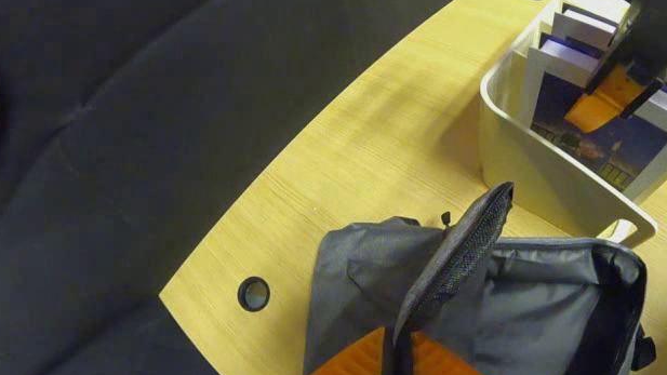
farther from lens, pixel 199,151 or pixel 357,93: pixel 357,93
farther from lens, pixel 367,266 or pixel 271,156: pixel 271,156
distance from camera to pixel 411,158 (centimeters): 50.5
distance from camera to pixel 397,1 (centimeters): 51.5
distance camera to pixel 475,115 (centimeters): 50.7
